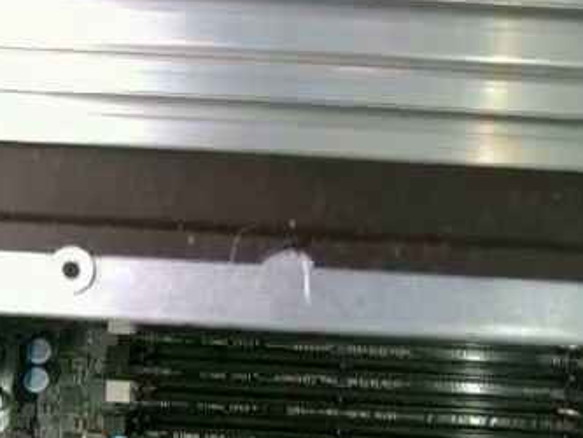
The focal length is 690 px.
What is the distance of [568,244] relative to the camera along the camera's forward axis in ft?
0.26

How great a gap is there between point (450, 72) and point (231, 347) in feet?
0.43

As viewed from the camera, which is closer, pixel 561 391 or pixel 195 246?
pixel 195 246

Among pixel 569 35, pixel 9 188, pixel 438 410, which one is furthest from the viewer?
pixel 569 35

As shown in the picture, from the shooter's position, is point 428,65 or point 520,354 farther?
point 428,65

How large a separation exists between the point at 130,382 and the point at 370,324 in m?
0.14

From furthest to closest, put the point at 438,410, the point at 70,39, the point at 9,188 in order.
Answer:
1. the point at 70,39
2. the point at 438,410
3. the point at 9,188

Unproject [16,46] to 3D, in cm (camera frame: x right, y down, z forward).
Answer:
(-10.0, -6.3, 24.5)

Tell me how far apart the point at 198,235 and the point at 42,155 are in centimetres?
1.8

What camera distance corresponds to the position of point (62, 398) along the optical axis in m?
0.21

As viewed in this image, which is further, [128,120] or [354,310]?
[128,120]

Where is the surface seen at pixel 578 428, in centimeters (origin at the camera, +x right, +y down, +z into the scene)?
(8.7, 6.5, 22.2)

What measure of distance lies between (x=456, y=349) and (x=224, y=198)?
170 millimetres

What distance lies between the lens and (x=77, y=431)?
20.9cm

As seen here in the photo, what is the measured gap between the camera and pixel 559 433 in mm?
227

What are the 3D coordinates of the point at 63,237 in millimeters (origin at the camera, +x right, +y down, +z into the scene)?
(-24, 2, 71)

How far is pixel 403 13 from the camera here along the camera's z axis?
0.868ft

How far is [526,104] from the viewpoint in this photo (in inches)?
10.61

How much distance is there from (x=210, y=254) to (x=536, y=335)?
0.04 m

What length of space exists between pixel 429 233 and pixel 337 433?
15.7 centimetres

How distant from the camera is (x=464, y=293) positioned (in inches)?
3.01

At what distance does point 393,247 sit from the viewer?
7.6cm

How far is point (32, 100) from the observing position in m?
0.25
